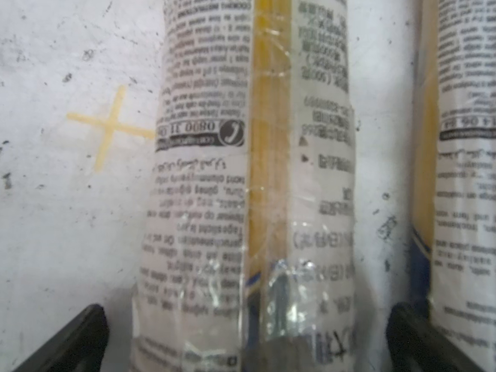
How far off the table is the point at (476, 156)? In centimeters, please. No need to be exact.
3 cm
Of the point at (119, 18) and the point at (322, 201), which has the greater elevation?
the point at (322, 201)
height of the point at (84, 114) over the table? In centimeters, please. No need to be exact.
0 cm
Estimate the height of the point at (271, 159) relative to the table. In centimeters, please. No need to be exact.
4 cm
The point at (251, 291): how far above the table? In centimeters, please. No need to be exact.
4 cm
